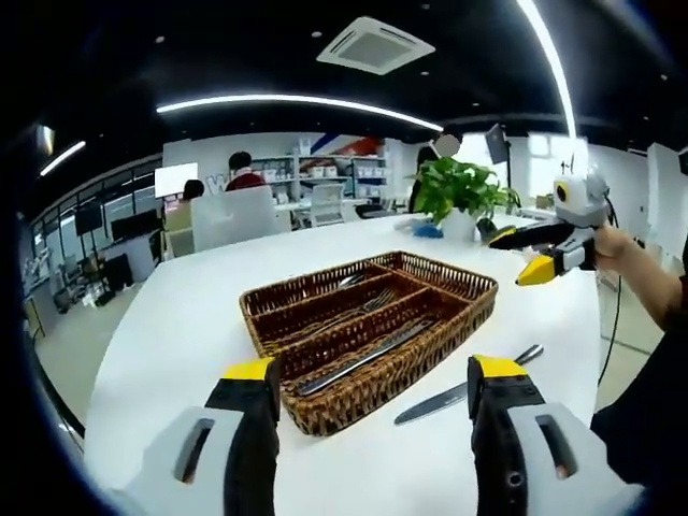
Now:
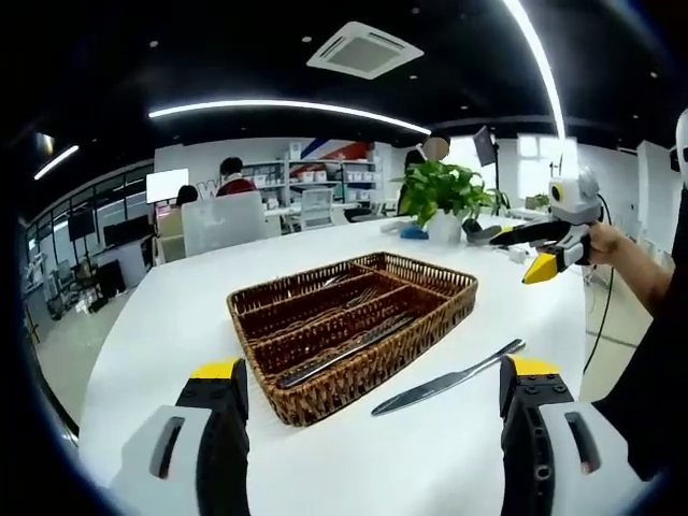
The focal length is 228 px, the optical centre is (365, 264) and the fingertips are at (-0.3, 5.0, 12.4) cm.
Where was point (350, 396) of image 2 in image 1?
[373, 404]
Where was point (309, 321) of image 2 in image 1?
[328, 325]
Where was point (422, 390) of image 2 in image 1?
[445, 398]
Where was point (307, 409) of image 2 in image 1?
[329, 418]
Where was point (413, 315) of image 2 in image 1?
[433, 319]
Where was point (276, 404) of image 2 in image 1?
[296, 415]
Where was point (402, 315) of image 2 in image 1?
[421, 318]
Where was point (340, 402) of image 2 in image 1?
[362, 411]
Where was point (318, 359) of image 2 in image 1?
[337, 365]
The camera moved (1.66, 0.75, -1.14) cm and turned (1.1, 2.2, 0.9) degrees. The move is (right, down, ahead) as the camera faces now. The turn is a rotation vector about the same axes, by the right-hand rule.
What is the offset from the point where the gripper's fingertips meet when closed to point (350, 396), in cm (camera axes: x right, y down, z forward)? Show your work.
In image 1: (373, 404)
Lens distortion: too large to triangulate
Estimated depth ≈ 19.4 cm
Right of the camera ≈ -1.4 cm
Down from the camera ≈ 12.8 cm
Offset = (right, down, depth) − fingertips = (-1.4, 12.8, 19.4) − (-0.3, 5.0, 12.4) = (-1.1, 7.8, 7.0) cm
Is that point where the fingertips would close? no
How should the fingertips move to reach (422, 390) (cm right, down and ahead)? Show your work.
In image 1: (445, 398)
Lens distortion: too large to triangulate
Estimated depth ≈ 20.6 cm
Right of the camera ≈ 5.9 cm
Down from the camera ≈ 13.2 cm
Offset = (right, down, depth) − fingertips = (5.9, 13.2, 20.6) − (-0.3, 5.0, 12.4) = (6.2, 8.2, 8.2) cm
Is that point where the fingertips would close? no
